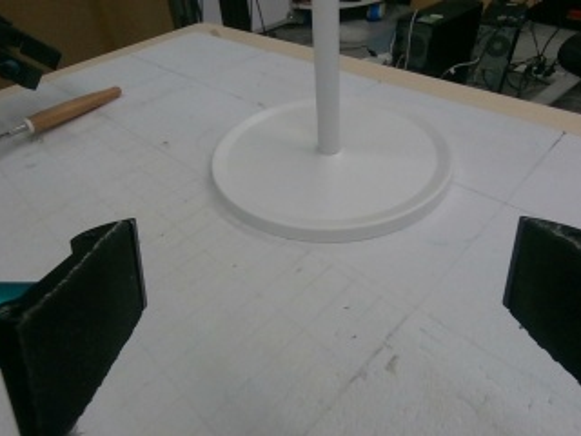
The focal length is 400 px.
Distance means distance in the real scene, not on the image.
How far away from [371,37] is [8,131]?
2.08 meters

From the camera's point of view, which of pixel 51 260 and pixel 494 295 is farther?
pixel 51 260

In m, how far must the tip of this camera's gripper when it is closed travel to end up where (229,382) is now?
0.13

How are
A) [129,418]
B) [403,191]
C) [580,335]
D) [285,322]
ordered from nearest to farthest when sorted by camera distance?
1. [580,335]
2. [129,418]
3. [285,322]
4. [403,191]

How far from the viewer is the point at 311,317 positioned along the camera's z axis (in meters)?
0.24

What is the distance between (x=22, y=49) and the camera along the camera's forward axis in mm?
435

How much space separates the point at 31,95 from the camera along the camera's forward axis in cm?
53.1

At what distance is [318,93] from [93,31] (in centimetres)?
99.3

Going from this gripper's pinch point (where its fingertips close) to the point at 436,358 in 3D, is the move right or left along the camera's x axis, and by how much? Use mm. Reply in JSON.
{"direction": "right", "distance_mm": 71}

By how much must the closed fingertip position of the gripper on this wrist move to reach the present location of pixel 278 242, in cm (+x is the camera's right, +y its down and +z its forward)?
(-1.5, 1.1, 17.1)

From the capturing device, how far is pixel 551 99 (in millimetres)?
1561

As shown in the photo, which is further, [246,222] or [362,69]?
[362,69]

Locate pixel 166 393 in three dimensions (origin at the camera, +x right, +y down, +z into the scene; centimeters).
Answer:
(-6.6, 9.3, 20.6)

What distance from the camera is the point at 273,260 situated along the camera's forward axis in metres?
0.27

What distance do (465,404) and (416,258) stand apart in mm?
96

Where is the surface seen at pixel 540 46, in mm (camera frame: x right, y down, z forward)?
(1220, -840, 1945)

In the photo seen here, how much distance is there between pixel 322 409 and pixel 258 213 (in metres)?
0.14

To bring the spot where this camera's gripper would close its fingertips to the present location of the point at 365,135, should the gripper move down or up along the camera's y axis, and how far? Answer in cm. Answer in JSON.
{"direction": "up", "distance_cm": 8.2}

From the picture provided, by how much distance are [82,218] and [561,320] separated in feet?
1.09

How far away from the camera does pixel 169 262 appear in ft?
0.91

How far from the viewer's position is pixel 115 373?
0.709ft

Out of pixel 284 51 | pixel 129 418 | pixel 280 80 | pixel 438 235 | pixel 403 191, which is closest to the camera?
pixel 129 418

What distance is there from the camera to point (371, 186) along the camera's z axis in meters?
0.31

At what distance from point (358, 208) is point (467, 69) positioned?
1.51 metres

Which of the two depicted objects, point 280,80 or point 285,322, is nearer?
point 285,322

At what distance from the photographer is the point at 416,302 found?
9.38 inches

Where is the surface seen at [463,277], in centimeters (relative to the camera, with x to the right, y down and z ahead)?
(10.9, 3.7, 25.0)
